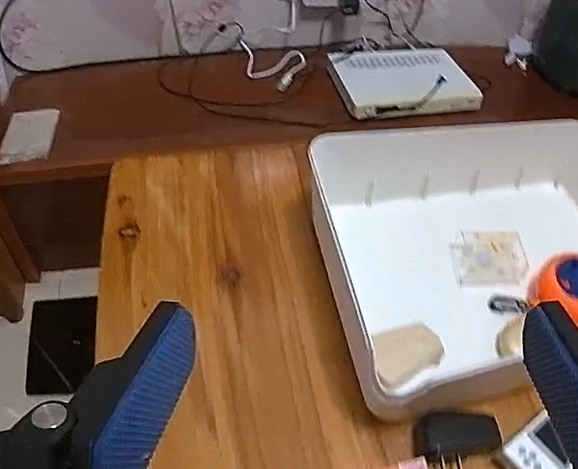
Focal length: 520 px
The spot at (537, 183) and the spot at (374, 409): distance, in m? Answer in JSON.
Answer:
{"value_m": 0.334}
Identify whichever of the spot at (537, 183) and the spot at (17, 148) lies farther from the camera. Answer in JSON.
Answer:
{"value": "spot at (17, 148)"}
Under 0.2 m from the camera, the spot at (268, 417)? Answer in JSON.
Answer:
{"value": false}
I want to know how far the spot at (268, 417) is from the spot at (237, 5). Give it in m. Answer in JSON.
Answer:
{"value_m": 1.066}
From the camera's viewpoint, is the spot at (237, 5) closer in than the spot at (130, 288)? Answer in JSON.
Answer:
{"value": false}
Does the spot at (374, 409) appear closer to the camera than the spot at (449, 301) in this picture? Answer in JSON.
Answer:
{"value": true}
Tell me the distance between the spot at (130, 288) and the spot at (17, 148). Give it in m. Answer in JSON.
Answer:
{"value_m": 0.747}
